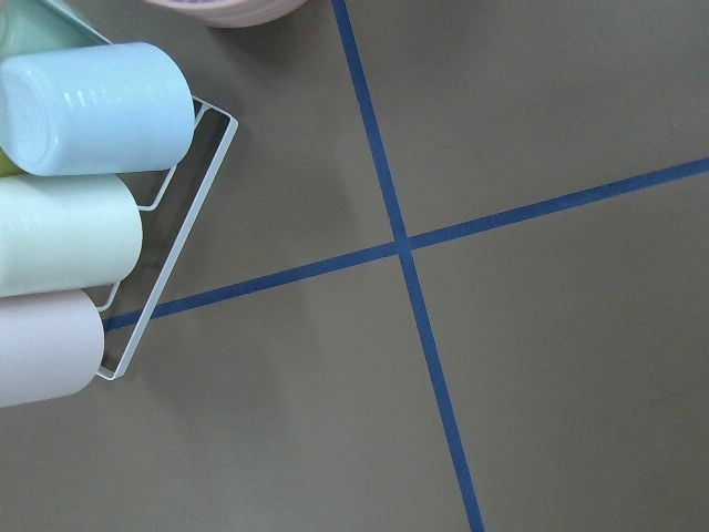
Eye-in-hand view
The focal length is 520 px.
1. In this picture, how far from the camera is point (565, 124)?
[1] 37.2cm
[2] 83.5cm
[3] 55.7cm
1
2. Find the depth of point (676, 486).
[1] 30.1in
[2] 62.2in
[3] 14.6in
3
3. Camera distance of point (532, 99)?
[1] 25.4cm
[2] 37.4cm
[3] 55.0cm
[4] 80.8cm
2
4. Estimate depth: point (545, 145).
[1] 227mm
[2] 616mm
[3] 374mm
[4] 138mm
3
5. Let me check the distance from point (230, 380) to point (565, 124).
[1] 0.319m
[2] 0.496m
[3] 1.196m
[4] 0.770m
1
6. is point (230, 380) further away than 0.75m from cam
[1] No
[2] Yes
1
